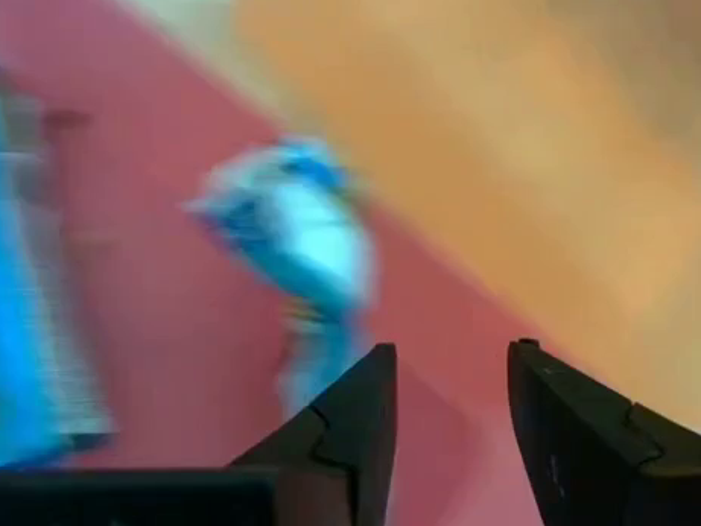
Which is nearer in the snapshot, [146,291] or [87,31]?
[146,291]

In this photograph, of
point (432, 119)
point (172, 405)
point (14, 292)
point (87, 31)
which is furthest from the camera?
point (432, 119)

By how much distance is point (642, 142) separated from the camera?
0.859 feet

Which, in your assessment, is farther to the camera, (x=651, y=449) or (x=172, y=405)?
(x=172, y=405)

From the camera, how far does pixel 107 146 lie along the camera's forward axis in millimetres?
183

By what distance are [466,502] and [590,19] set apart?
0.28 m

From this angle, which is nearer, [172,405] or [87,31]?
[172,405]

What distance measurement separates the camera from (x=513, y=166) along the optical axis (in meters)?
0.23

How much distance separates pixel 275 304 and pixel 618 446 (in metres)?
0.14

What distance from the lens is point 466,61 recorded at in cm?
24.3

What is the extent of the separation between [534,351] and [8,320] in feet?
0.43

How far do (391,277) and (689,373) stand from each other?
0.16 metres

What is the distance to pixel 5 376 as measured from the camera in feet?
0.43

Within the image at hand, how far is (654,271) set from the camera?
0.779 feet

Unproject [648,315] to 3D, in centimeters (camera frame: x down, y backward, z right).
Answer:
(2.6, -22.8, 14.8)

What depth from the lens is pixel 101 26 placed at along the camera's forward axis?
196mm

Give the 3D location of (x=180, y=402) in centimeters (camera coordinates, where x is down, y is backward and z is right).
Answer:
(4.5, -16.5, -5.5)

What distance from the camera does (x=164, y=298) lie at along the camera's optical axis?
0.17 metres

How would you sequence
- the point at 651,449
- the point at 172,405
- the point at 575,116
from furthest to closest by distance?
1. the point at 575,116
2. the point at 172,405
3. the point at 651,449

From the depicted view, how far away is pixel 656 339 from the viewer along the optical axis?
22.5cm

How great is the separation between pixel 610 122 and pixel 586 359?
0.14m

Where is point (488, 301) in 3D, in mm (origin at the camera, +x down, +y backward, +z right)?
(17, -206, 59)
